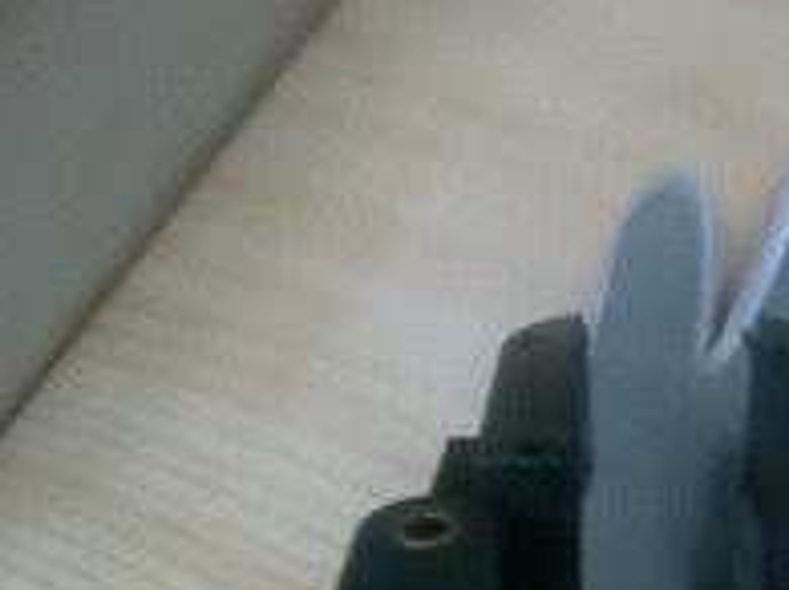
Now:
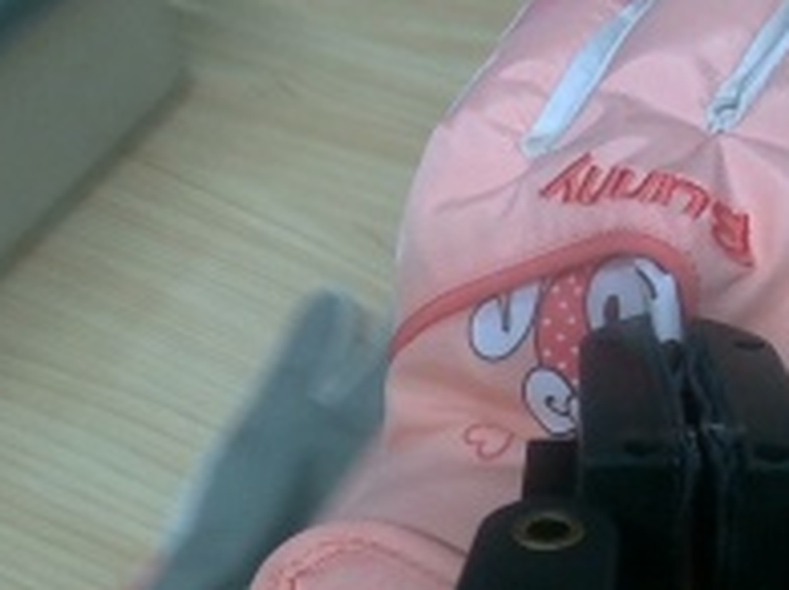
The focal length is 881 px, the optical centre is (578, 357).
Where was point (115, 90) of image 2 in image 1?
out of view
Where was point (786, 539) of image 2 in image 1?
on the gripper
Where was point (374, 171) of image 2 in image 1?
[667, 10]
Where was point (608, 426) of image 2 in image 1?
on the gripper
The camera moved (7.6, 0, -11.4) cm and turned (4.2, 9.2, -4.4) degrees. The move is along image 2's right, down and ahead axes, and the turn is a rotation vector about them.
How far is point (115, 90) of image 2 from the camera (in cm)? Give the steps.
In image 1: out of view, so can't triangulate
Estimated depth ~ 34.9 cm
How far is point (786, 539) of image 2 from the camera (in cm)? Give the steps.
In image 1: it moves with the camera, so can't triangulate
Estimated depth ~ 7.8 cm
